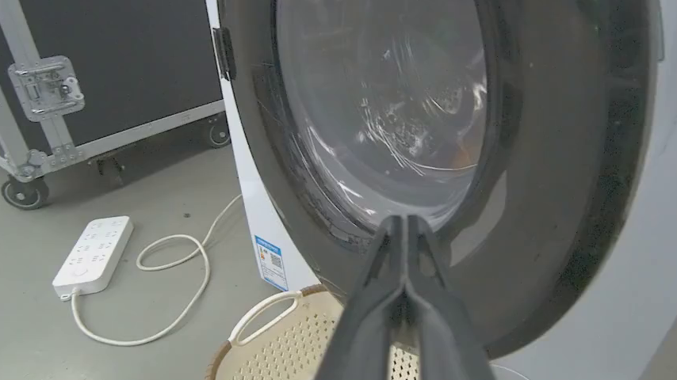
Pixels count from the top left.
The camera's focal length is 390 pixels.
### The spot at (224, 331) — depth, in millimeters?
approx. 727 millimeters

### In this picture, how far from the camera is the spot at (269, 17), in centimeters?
approx. 46.7 centimeters

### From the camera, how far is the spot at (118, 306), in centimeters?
approx. 80.6 centimeters

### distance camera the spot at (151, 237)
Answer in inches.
approx. 39.6 inches

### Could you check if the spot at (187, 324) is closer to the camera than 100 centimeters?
yes

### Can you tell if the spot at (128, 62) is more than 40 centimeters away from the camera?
yes

